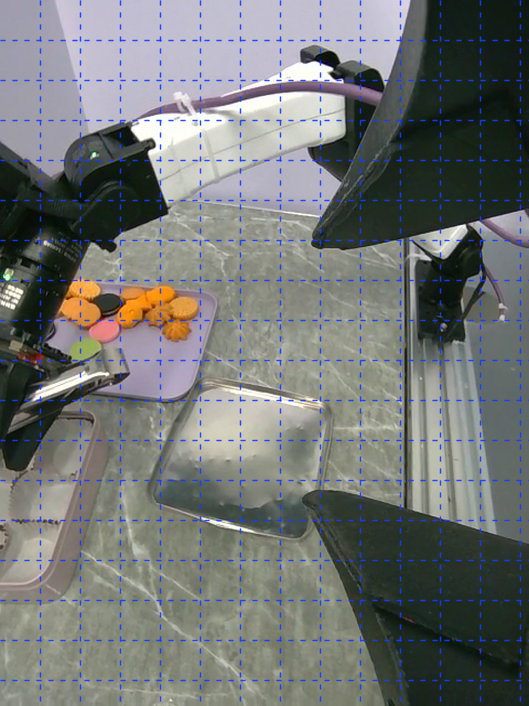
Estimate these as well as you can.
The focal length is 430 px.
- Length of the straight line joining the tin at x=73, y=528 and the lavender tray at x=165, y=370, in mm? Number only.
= 239
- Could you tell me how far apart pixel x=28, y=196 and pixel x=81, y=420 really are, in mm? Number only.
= 271
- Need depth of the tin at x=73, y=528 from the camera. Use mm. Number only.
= 416
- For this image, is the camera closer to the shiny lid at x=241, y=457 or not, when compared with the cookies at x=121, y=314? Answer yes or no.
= Yes
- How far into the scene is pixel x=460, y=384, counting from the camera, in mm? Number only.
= 594
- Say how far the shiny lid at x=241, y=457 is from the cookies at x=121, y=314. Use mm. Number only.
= 299
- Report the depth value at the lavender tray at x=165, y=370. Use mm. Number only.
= 598
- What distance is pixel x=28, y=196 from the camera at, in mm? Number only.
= 312
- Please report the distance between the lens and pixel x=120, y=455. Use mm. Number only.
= 510
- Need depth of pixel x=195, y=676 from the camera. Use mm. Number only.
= 366
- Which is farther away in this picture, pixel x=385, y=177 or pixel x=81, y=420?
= pixel x=81, y=420
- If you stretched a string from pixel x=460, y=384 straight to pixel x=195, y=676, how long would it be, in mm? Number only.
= 464
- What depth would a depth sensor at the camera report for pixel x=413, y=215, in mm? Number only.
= 114
